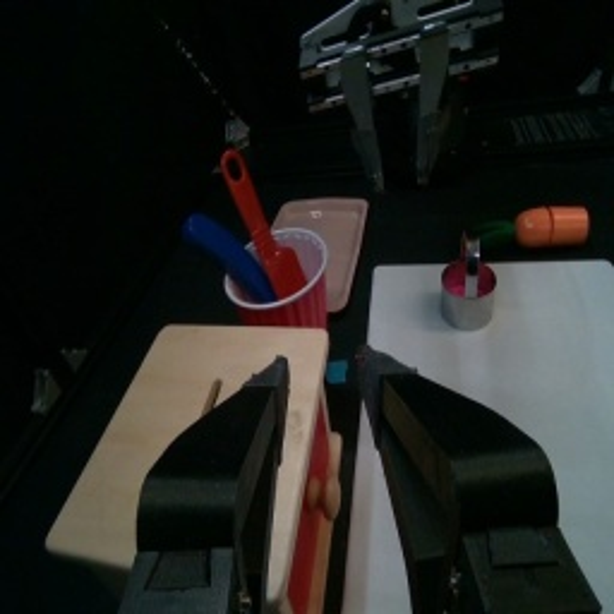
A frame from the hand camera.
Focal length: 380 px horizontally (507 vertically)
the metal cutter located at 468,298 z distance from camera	0.392 m.
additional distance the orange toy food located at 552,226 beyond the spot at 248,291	0.100 m.
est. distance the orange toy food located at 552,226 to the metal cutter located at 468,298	0.153 m.
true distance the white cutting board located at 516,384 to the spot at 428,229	0.233 m.
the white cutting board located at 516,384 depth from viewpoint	0.345 m.
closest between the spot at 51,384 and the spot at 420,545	The spot at 420,545.
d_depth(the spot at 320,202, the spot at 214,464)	0.536 m.
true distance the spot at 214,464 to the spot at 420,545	0.060 m.
